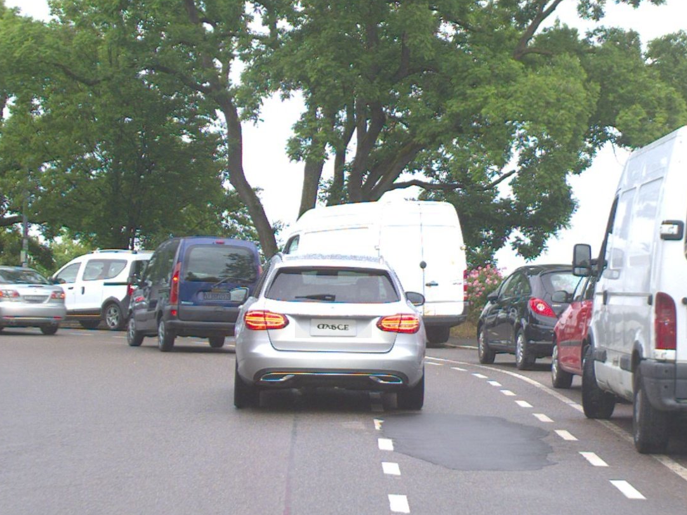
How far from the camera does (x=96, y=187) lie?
57.7 meters

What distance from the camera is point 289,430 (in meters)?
17.6

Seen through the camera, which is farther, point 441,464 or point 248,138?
point 248,138

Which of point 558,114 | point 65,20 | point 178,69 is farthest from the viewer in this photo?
point 178,69

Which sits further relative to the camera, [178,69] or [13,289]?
[178,69]

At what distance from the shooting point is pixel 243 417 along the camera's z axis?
62.8ft

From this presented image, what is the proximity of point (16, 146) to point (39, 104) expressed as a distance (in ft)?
30.1

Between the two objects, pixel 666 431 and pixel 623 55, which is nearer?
pixel 666 431

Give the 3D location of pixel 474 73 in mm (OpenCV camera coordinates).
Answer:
(2710, -3784, 44967)

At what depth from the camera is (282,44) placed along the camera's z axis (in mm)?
46807

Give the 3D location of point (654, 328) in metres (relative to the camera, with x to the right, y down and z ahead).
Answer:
(2.33, 0.53, 16.23)

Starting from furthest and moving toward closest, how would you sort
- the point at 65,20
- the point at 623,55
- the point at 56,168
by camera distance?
the point at 56,168 > the point at 65,20 > the point at 623,55

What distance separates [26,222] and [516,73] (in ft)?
88.6

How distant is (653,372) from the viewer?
652 inches

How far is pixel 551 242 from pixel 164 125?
10.8 m

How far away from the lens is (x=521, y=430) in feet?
58.7

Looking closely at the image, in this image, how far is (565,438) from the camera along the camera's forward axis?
17361mm

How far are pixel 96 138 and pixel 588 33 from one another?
14086 mm

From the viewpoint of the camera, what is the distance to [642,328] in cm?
1707

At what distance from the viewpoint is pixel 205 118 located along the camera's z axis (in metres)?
58.1

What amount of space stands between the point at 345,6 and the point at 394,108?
4.93 metres

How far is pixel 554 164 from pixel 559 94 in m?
1.46

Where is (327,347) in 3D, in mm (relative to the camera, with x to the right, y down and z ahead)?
(-147, 786, 19124)
